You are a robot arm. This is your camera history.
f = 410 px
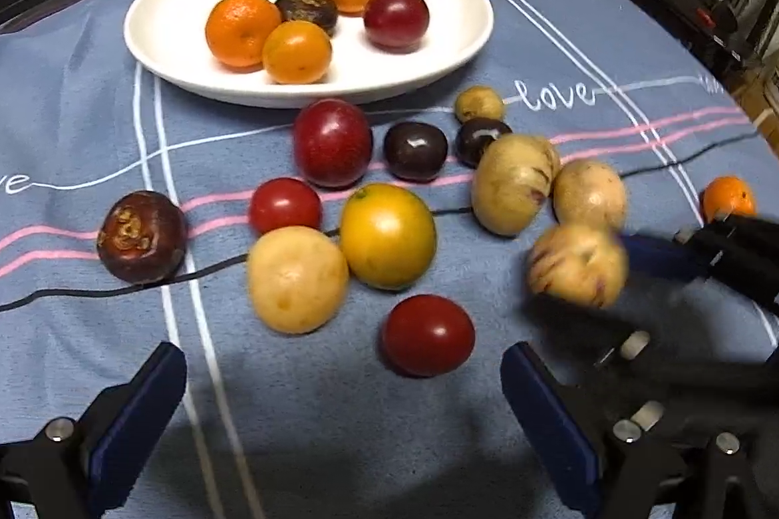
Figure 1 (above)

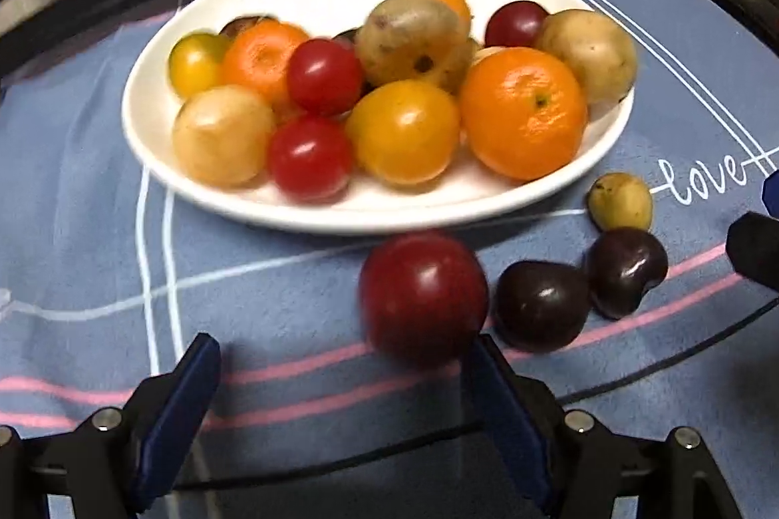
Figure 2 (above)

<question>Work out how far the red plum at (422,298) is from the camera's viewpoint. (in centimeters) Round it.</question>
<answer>10 centimetres, roughly.</answer>
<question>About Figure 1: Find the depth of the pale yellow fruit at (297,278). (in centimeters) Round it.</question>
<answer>14 centimetres.</answer>
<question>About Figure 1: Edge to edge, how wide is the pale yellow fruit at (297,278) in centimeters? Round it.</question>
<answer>About 4 centimetres across.</answer>
